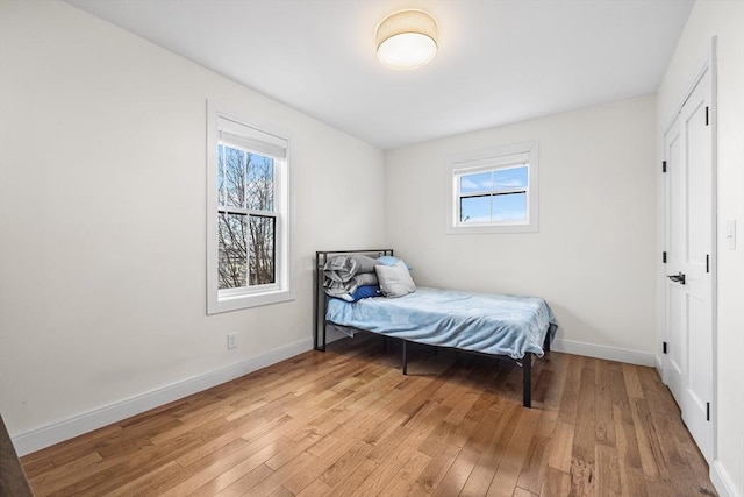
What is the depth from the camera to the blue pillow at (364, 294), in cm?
331.2
